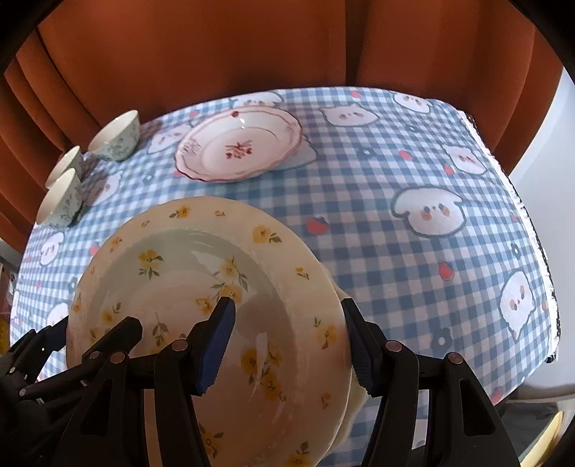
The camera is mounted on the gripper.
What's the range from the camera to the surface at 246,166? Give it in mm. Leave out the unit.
274

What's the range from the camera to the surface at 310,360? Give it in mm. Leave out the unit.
88

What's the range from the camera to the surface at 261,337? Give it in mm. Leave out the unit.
116

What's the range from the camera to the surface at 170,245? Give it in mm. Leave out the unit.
137

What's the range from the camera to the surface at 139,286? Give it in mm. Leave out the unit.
137

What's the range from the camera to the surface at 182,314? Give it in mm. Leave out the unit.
131

